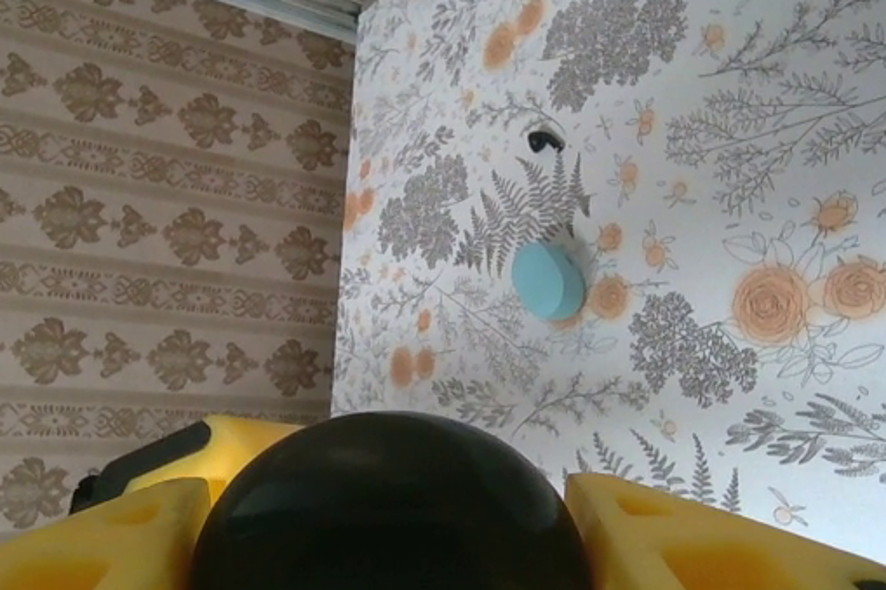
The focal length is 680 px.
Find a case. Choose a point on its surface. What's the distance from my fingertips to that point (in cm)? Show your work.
Where the fingertips would meet: pixel (386, 509), depth ~ 9.3 cm
Case: pixel (549, 282), depth ~ 45.9 cm
Ahead = object depth - fingertip depth = 45.9 - 9.3 = 36.6 cm
Right of the fingertips ~ 11.5 cm
Down from the fingertips ~ -1.4 cm
Total distance = sqrt(ahead**2 + right**2 + down**2) = sqrt(36.6**2 + 11.5**2 + (-1.4)**2) = 38.4 cm
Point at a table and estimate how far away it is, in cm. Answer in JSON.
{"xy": [791, 42], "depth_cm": 36.1}
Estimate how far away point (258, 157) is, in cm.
84.3
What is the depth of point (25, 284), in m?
0.698
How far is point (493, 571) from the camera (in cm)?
7.2
